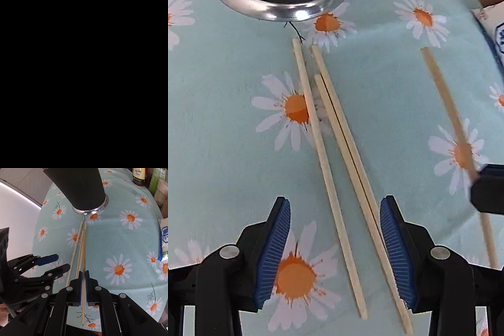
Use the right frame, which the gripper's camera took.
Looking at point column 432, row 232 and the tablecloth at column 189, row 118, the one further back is point column 432, row 232.
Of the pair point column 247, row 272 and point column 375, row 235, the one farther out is point column 375, row 235.
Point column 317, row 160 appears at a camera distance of 161 mm.
